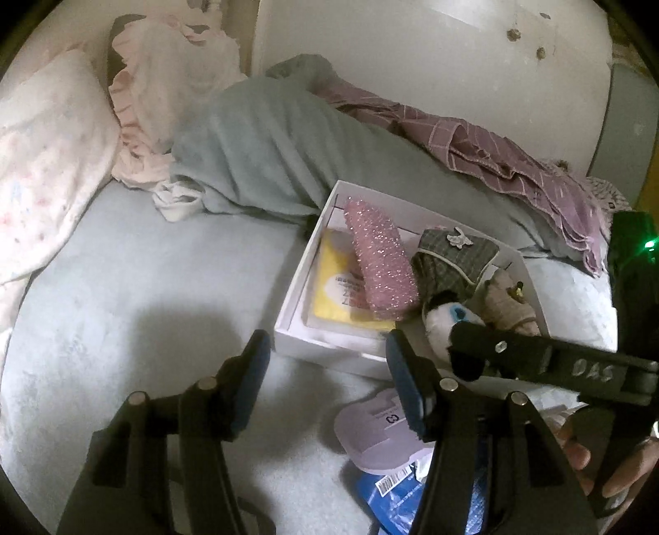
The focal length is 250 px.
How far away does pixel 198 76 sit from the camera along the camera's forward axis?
1.599ft

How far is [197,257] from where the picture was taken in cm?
24.0

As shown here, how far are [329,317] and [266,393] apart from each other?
72 mm

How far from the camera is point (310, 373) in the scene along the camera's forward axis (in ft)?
0.572

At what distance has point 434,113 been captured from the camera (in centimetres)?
84.9

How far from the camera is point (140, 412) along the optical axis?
53 mm

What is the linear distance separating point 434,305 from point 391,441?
0.104m

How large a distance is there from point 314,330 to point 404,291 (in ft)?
0.243

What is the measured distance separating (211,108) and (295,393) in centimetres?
33.7

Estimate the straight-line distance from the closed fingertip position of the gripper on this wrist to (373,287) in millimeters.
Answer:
56

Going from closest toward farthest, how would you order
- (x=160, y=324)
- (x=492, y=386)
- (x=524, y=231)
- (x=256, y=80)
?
1. (x=492, y=386)
2. (x=160, y=324)
3. (x=256, y=80)
4. (x=524, y=231)

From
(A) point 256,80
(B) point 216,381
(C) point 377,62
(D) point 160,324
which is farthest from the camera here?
(C) point 377,62

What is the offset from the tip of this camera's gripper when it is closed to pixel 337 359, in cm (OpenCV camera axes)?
(0.7, 2.3, 3.0)

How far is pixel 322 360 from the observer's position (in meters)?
0.170

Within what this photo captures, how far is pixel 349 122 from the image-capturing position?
11.41 inches

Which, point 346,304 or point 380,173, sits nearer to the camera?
point 346,304

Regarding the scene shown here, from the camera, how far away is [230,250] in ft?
0.838

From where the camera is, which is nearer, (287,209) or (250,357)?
(250,357)

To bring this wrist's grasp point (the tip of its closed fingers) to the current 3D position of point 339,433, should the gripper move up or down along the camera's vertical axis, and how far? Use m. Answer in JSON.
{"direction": "down", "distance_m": 0.060}

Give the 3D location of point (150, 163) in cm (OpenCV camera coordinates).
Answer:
(-29.7, -18.2, 32.4)

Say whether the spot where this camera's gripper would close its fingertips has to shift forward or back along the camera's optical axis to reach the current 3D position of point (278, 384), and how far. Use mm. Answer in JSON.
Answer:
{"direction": "forward", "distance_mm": 34}

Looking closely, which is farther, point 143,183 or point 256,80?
point 143,183

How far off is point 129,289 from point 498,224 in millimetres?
450

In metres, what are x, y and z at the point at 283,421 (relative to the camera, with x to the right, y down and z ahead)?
(-0.028, 0.099, 0.145)

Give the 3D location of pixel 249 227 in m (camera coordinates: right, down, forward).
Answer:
(-0.091, -0.052, 0.287)

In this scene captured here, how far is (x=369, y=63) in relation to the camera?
74.7 cm

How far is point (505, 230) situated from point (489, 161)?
0.107 metres
